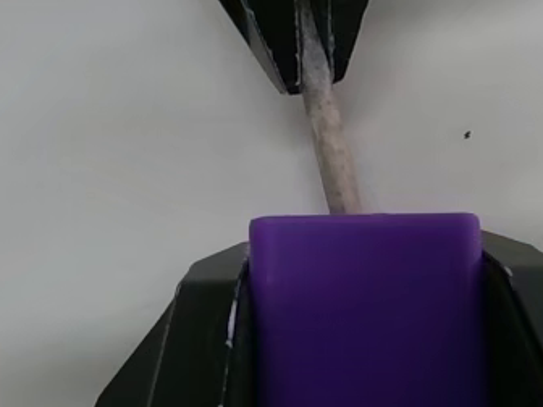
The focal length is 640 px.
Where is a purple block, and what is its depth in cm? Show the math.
Pixel: (369, 335)
Edge pixels: (259, 339), (482, 333)
Size in the image = √((482 - 259)² + (339 - 333)²) = 223 px
Real size ≈ 2.7 cm
Distance = focal length × real size / size in the image = 640 × 2.7 / 223 = 7.7 cm
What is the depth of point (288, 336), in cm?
7.7
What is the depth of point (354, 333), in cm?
7.6
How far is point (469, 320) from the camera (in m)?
0.08
